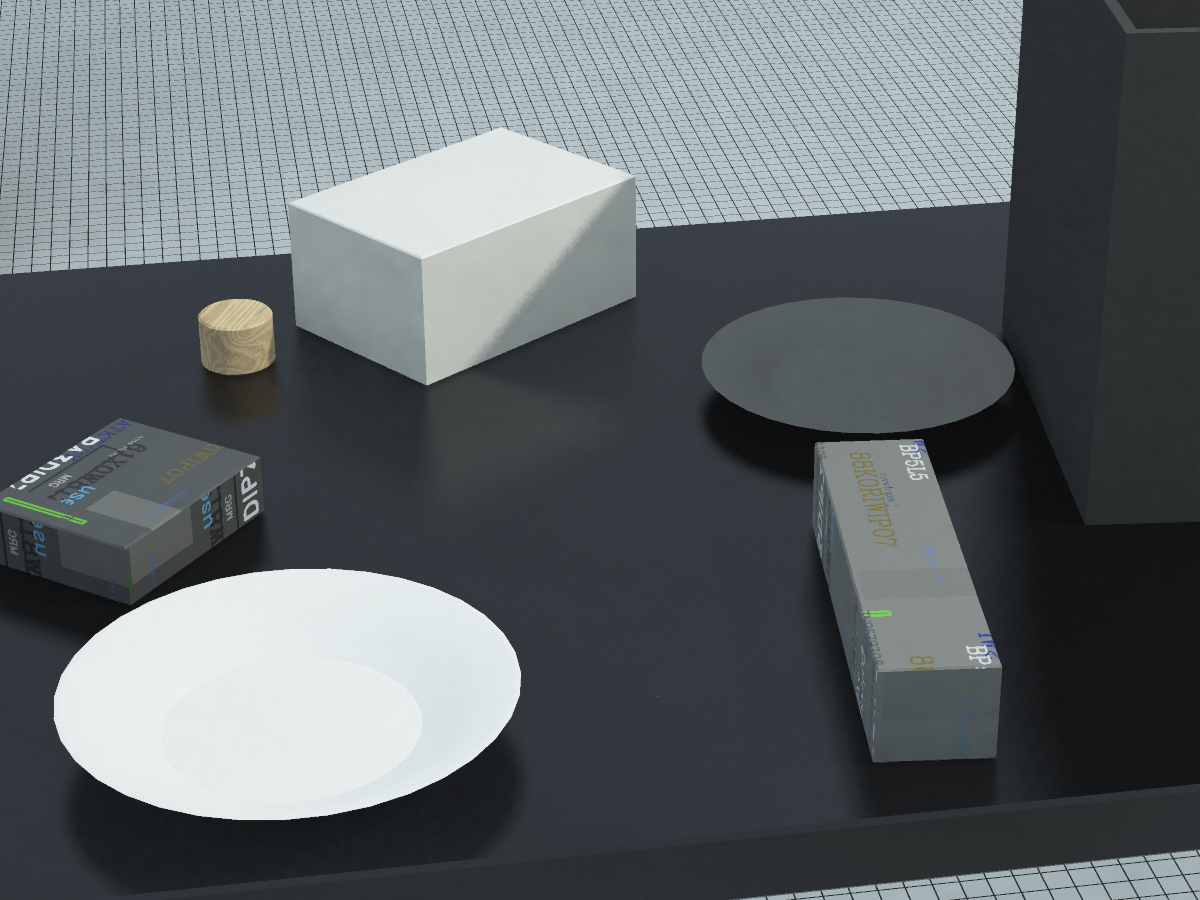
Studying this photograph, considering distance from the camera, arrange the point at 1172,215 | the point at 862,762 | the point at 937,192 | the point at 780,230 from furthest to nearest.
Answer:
the point at 937,192 > the point at 780,230 > the point at 1172,215 > the point at 862,762

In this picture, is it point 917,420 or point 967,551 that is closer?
point 967,551

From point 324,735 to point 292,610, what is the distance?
7.8 cm

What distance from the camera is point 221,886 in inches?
37.32

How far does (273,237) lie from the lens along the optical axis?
3.287 m

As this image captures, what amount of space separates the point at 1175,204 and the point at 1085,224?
0.184 feet

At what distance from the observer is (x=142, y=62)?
3.848 m

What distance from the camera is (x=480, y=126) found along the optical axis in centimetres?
361.2

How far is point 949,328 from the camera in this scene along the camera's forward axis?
1316 millimetres

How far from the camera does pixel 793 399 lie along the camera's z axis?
1.269 m

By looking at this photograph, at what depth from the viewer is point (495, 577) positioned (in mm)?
1134

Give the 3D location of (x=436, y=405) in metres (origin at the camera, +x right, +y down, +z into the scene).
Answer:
(-0.076, -0.021, 1.276)

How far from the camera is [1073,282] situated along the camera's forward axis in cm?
117.8

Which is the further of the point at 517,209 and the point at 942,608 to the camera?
the point at 517,209

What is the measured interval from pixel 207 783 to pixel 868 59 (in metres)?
2.960

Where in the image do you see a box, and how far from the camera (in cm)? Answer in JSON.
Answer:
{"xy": [463, 253], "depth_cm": 128.2}

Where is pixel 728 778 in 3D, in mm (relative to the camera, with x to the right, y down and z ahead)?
(47, 121, 1003)

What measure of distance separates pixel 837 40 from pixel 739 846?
3.033 metres
